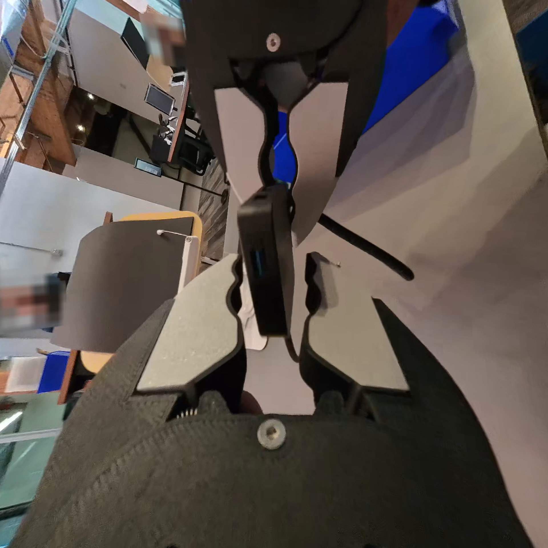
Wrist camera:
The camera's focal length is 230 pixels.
| depth to the spot at pixel (492,232) | 7.8in |
| the spot at pixel (515,47) vs the spot at pixel (204,334) farther | the spot at pixel (515,47) |
| estimated depth of the spot at pixel (517,481) | 6.4in |
| measured depth of the spot at pixel (166,233) | 19.4in |
| camera depth of the spot at pixel (429,163) | 10.1in |
| the spot at pixel (489,74) camera range | 8.7in |
| the spot at pixel (515,47) to the spot at pixel (166,233) dist | 21.4in |
